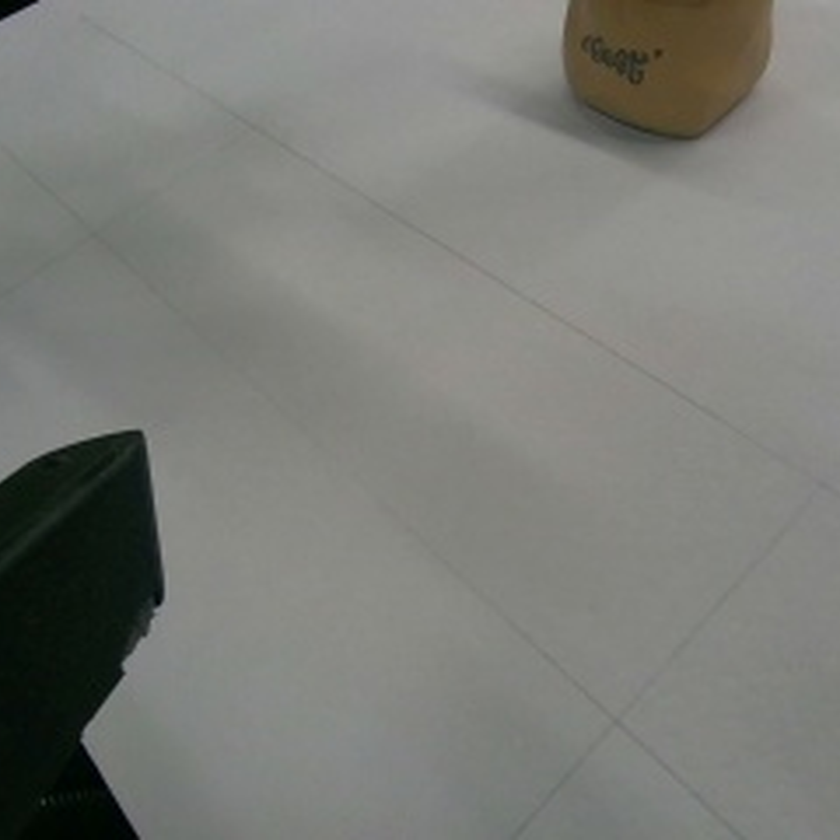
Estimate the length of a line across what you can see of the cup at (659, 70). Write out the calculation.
True size ≈ 8.0 cm
Edges: (565, 70), (764, 70)
Size in pixels = 764 - 565 = 199 px
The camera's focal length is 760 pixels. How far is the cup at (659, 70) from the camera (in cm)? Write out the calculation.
Distance = focal length · true size / size in pixels = 760 · 8.0 / 199 = 30.6 cm
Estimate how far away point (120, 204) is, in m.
0.35
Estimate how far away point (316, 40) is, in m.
0.41
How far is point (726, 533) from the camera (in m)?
0.22
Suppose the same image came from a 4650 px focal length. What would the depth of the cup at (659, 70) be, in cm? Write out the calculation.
Distance = focal length · true size / size in pixels = 4650 · 8.0 / 199 = 186.9 cm
